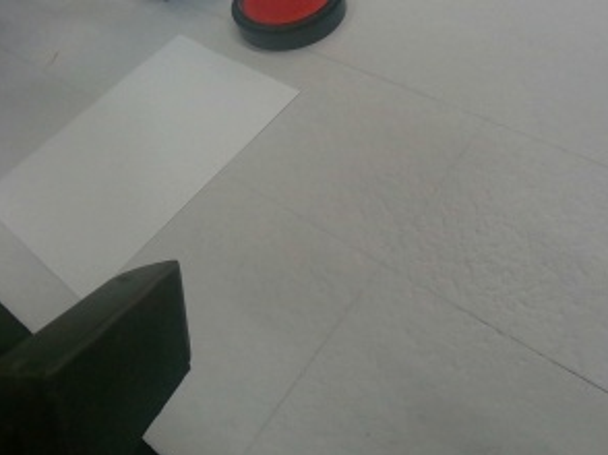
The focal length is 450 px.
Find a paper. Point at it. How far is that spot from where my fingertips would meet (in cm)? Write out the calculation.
Where the fingertips would meet: at (402, 273), depth ≈ 11.2 cm
Paper: at (137, 156), depth ≈ 23.7 cm
Ahead = object depth - fingertip depth = 23.7 - 11.2 = 12.5 cm
Right of the fingertips ≈ -13.1 cm
Down from the fingertips ≈ -5.5 cm
Total distance = √(ahead² + right² + down²) = √(12.5² + (-13.1)² + (-5.5)²) = 18.9 cm
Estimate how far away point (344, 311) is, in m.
0.182
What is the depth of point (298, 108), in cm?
23.9
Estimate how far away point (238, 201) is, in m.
0.215
